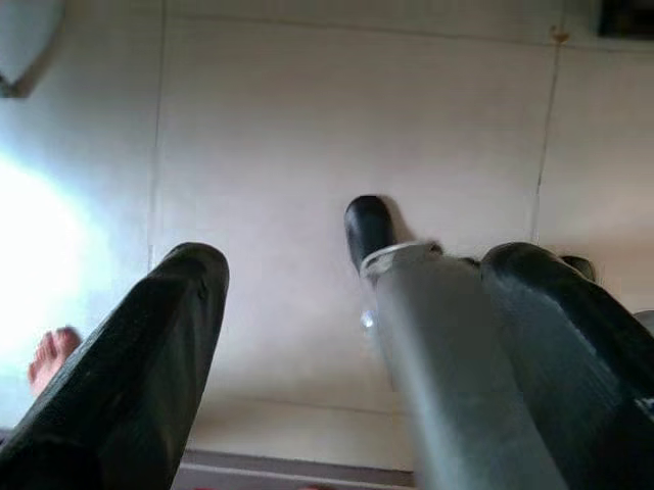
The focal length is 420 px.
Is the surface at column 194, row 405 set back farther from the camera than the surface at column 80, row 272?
nope

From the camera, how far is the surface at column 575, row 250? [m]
approximately 0.618 m

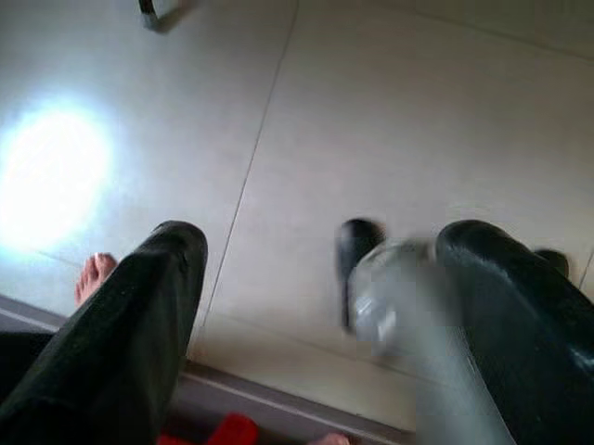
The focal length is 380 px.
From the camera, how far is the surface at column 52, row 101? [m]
approximately 0.653 m

